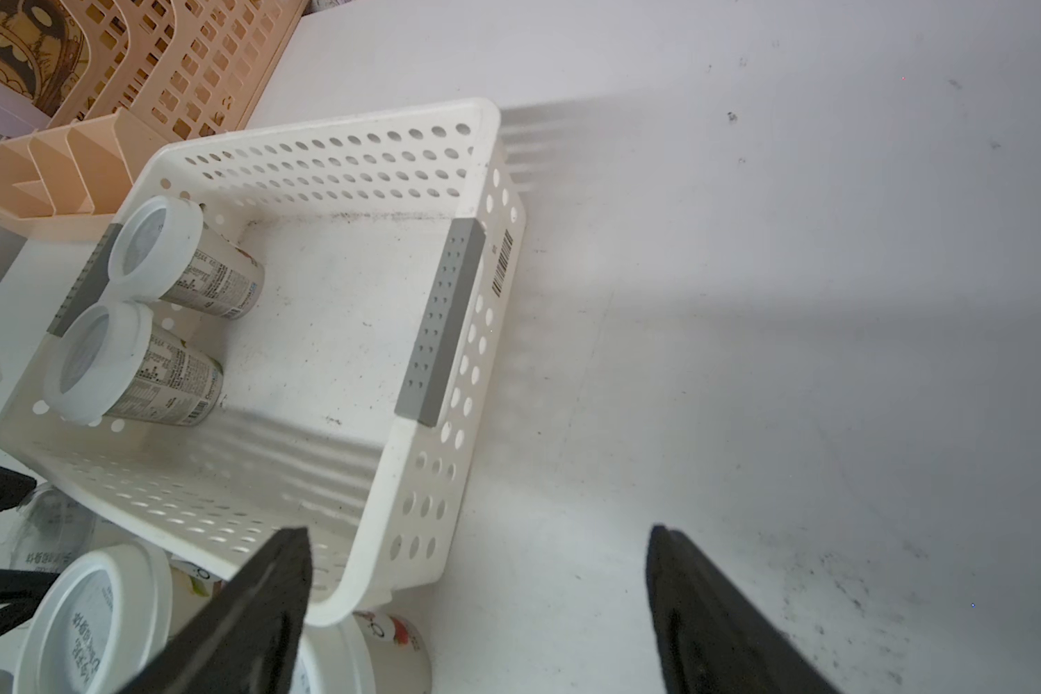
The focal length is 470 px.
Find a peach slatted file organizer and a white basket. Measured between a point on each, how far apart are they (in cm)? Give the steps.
Peach slatted file organizer: pixel (49, 182), depth ≈ 47.8 cm
White basket: pixel (341, 202), depth ≈ 34.9 cm
Difference in the image plane ≈ 33.7 cm
Depth difference = 47.8 - 34.9 = 12.9 cm
Distance = √(difference in the image plane² + depth difference²) = √(33.7² + 12.9²) = 36.1 cm
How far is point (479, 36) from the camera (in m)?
0.395
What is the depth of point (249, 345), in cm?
34.5
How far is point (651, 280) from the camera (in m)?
0.241
